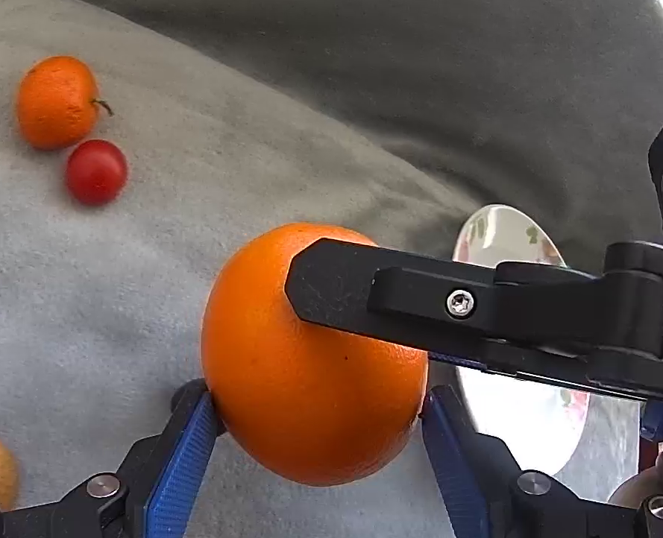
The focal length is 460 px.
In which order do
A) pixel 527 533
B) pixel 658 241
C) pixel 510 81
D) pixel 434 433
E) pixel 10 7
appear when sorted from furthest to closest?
1. pixel 658 241
2. pixel 510 81
3. pixel 10 7
4. pixel 434 433
5. pixel 527 533

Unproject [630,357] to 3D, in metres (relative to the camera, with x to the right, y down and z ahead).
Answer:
(0.038, 0.011, 0.049)

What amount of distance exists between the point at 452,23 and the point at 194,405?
22.5cm

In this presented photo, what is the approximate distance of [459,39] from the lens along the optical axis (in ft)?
0.75

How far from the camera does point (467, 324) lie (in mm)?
73

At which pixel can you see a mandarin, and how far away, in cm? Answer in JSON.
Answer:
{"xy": [57, 103], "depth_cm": 13.4}

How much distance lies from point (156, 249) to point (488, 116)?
0.22 m

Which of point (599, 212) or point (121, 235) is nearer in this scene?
point (121, 235)

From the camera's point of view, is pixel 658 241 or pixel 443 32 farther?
pixel 658 241

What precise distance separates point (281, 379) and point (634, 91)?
28.4 cm

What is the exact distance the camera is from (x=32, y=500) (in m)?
0.12

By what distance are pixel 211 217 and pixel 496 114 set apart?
19.8 centimetres

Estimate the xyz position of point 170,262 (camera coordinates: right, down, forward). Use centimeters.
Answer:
(-6.4, -0.3, 17.5)

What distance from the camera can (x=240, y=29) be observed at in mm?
231

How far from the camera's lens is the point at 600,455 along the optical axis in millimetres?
359

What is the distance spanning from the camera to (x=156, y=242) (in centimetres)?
17.3

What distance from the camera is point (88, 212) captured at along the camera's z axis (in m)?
0.16

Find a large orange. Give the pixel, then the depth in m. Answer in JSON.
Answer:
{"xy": [316, 356], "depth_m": 0.101}

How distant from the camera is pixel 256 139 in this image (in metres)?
0.21
